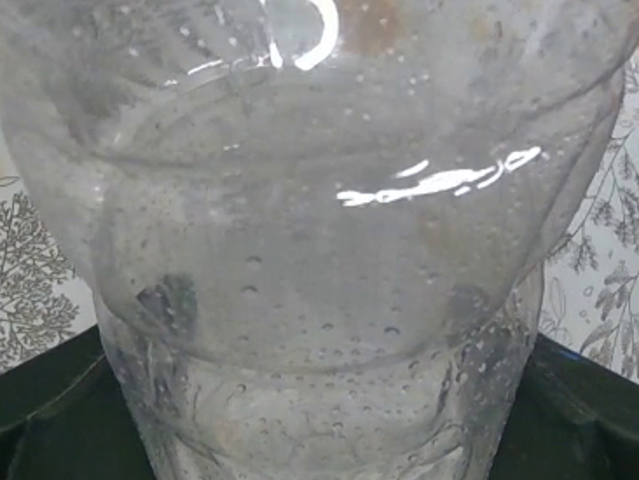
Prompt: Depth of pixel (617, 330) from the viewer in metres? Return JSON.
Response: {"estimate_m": 0.333}

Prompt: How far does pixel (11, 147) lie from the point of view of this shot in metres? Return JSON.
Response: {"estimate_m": 0.249}

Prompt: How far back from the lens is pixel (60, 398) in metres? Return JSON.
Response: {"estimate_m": 0.085}

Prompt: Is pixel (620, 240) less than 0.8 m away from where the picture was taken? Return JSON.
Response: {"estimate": true}

